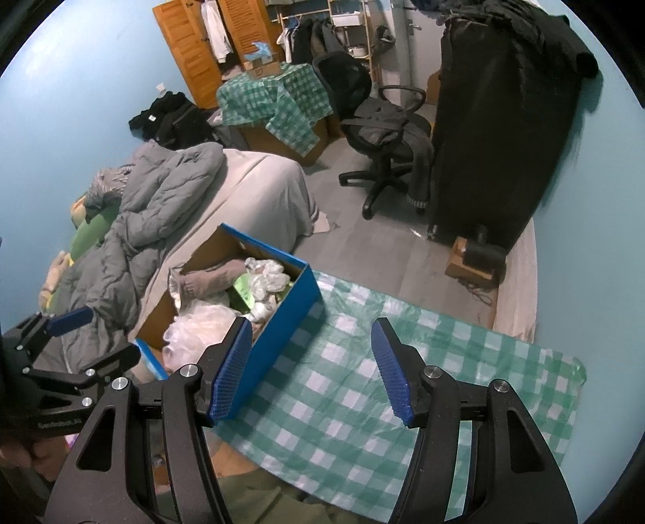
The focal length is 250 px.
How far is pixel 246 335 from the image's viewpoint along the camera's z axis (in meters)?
0.12

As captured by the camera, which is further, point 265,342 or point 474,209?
point 474,209

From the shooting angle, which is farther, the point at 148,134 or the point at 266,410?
the point at 148,134

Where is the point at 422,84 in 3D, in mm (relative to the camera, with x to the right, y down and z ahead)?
(1178, -1885, 1967)

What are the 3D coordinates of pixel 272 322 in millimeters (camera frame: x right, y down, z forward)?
(-58, 90, 356)

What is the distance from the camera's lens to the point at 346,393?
366mm

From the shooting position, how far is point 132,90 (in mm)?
1294

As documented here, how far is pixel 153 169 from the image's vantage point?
3.643 feet

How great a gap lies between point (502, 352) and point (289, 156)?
180.1 centimetres

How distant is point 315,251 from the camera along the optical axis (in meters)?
1.39

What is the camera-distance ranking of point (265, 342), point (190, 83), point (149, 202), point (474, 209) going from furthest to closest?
point (190, 83)
point (149, 202)
point (474, 209)
point (265, 342)

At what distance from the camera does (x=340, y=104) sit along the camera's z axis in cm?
103.3

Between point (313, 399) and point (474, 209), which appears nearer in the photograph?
point (313, 399)

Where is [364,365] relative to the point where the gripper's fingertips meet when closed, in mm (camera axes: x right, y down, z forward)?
(86, 138, 256)

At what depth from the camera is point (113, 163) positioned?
1.42 meters

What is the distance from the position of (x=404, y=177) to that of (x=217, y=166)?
1.14 meters

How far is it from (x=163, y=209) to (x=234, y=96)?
1065mm

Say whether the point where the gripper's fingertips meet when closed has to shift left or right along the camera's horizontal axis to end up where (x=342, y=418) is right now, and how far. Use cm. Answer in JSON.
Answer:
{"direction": "right", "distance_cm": 4.8}

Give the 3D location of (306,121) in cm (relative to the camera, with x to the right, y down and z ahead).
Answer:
(-3.4, -89.0, 141.2)

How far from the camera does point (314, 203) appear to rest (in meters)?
1.44

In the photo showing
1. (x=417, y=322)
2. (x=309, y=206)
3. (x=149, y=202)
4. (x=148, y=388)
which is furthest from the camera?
(x=309, y=206)

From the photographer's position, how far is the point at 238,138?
1801mm

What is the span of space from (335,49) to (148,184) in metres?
1.58

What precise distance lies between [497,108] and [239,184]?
1132mm

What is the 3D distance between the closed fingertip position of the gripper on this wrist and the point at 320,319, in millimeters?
326

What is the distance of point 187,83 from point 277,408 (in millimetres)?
2613

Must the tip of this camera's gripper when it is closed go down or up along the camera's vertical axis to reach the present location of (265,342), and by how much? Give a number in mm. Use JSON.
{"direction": "down", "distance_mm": 87}
